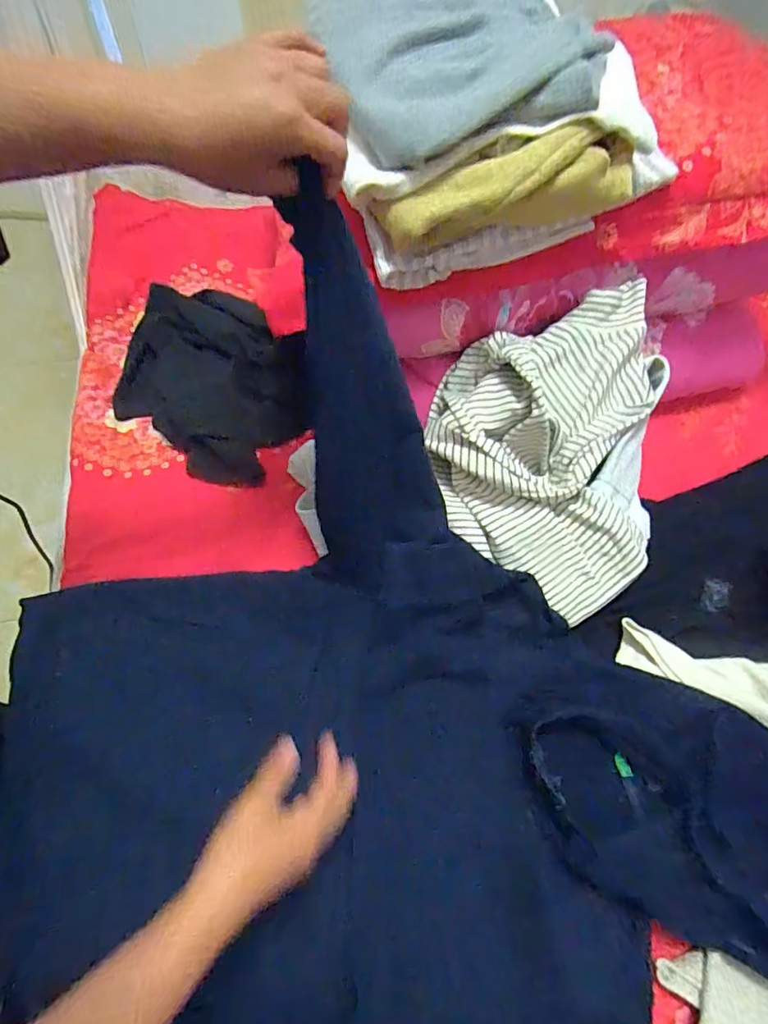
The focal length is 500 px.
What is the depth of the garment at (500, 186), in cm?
45.1
